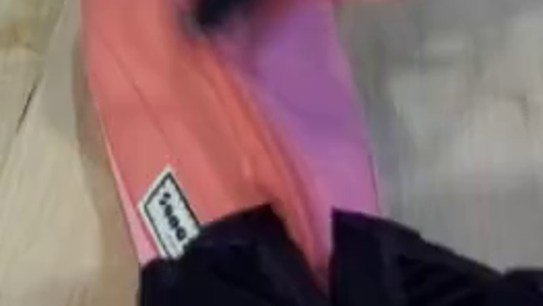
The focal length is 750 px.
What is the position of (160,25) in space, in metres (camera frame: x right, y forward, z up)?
(-0.034, 0.225, 0.038)

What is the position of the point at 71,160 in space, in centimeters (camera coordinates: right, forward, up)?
(-8.5, 31.2, -0.3)

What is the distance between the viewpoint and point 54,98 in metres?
0.33

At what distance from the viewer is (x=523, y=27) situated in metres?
0.36

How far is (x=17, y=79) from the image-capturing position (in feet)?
1.11

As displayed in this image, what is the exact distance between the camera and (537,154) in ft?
1.05

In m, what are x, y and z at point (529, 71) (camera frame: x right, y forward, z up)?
(0.106, 0.346, 0.034)

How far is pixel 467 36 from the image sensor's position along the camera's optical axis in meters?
0.36

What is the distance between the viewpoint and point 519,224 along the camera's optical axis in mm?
301

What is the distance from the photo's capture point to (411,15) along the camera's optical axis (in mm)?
366

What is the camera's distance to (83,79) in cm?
34.0

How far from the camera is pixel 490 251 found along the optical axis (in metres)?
0.29

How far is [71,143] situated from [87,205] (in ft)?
0.11
